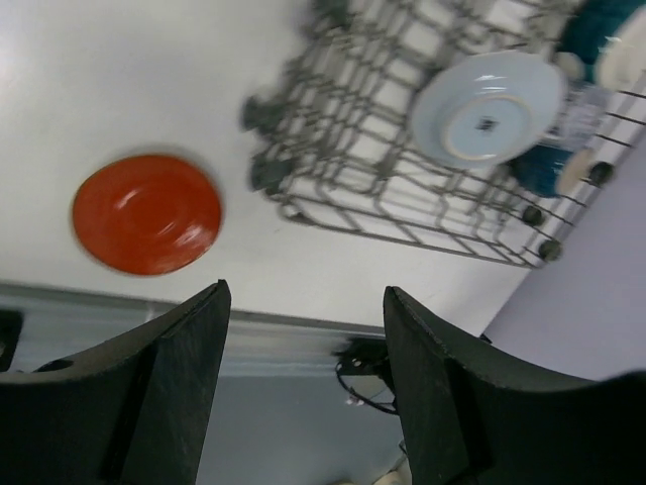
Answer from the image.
What's the camera's distance to point column 158, row 185? Answer in a sentence.
Answer:
The distance between the lens and point column 158, row 185 is 33.1 cm.
Tell me the distance between the camera and point column 352, row 327. Tell me briefly.
Answer:
Point column 352, row 327 is at a depth of 58.4 cm.
Point column 358, row 432 is how far from the camera? Answer in a sentence.
Answer:
In this image, the depth of point column 358, row 432 is roughly 77.5 cm.
